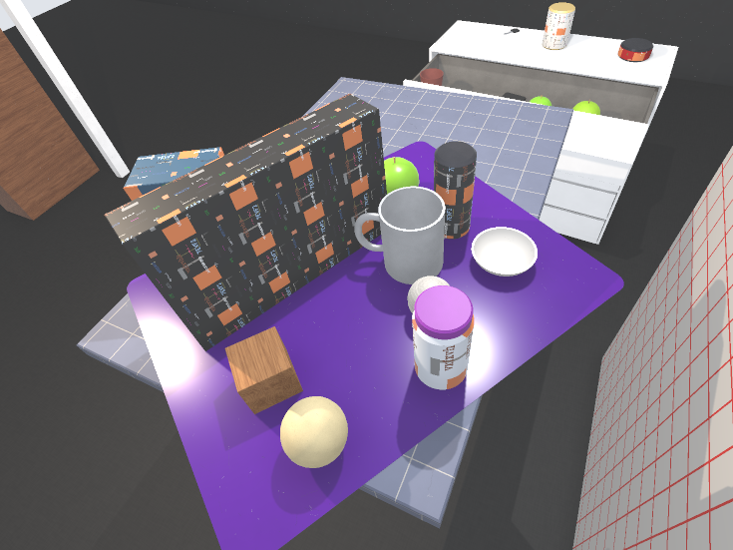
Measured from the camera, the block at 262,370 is 0.460 metres away.
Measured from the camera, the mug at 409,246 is 0.526 metres away.
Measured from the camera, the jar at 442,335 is 0.399 metres away.
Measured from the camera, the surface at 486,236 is 0.600 metres away.
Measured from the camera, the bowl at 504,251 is 0.598 metres away.
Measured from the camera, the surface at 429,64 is 1.401 metres away.
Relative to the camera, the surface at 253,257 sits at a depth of 0.512 metres.
